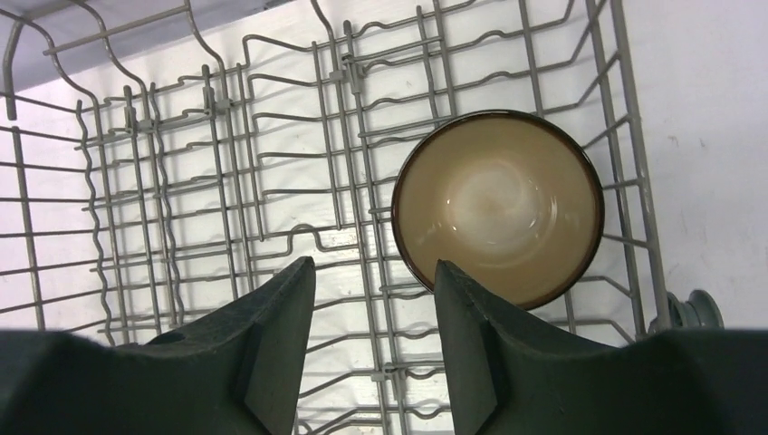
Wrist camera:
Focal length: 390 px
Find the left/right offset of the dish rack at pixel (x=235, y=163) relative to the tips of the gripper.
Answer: Roughly 12.0 centimeters to the left for the dish rack at pixel (x=235, y=163).
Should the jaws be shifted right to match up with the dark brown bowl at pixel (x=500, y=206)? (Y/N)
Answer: Y
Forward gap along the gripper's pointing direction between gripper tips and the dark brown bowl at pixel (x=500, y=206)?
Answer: 9.2 centimeters in the pointing direction.
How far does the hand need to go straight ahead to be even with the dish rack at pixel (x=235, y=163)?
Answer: Approximately 16.8 centimeters.
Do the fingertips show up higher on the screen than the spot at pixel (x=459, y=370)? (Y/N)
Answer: Y.
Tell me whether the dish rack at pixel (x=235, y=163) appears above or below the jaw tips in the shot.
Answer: The dish rack at pixel (x=235, y=163) appears above the jaw tips in the shot.
